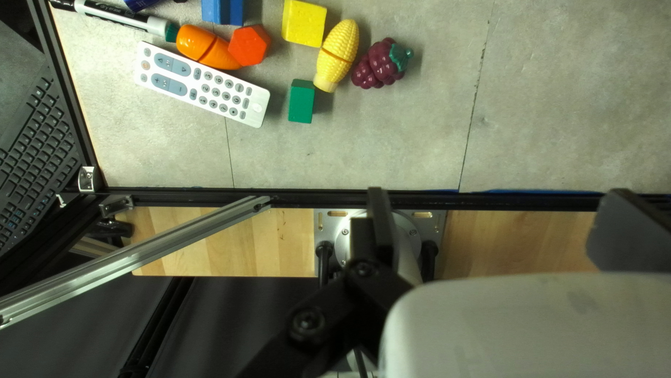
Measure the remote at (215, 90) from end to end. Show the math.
Actual size: about 14.9 cm
Edges: (137, 61), (266, 109)
Apparent size = sqrt((266 - 137)^2 + (109 - 61)^2) = 138 px
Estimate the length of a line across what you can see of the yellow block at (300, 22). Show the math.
Actual size: about 4.3 cm
Edges: (283, 20), (324, 26)
Apparent size = sqrt((324 - 283)^2 + (26 - 20)^2) = 41 px
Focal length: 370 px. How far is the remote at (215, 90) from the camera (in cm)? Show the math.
Depth = focal length * actual size / apparent size = 370 * 14.9 / 138 = 39.9 cm
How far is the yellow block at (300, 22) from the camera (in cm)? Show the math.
Depth = focal length * actual size / apparent size = 370 * 4.3 / 41 = 38.8 cm
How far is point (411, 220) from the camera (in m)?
0.530
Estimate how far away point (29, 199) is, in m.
0.517
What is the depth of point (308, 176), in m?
0.502
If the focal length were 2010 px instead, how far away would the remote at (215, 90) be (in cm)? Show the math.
Depth = focal length * actual size / apparent size = 2010 * 14.9 / 138 = 217.0 cm
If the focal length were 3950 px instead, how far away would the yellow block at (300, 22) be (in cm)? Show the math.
Depth = focal length * actual size / apparent size = 3950 * 4.3 / 41 = 414.3 cm
